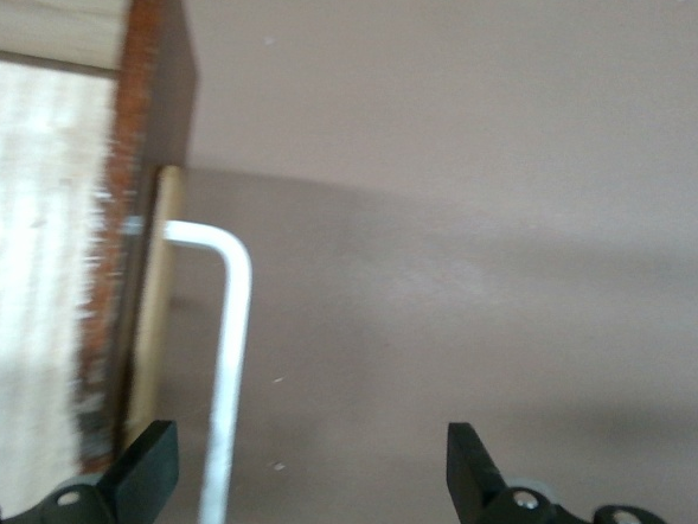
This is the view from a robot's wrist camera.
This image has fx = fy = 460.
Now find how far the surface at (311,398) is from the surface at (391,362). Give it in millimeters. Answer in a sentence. The 3D distance between the surface at (391,362) and the surface at (311,398) comes to 59 mm.
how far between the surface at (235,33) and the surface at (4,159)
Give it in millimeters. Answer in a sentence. The segment joining the surface at (235,33) and the surface at (4,159) has a length of 196 mm.
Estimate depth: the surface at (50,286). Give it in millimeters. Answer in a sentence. From the viewpoint of this photo, the surface at (50,286) is 180 mm away.
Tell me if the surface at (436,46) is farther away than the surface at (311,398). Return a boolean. True
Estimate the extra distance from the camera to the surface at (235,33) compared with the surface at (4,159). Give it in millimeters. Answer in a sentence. From the viewpoint, the surface at (235,33) is farther than the surface at (4,159) by approximately 143 mm.
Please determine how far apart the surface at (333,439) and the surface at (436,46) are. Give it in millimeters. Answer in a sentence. A straight line from the surface at (333,439) to the surface at (436,46) would be 289 mm long.
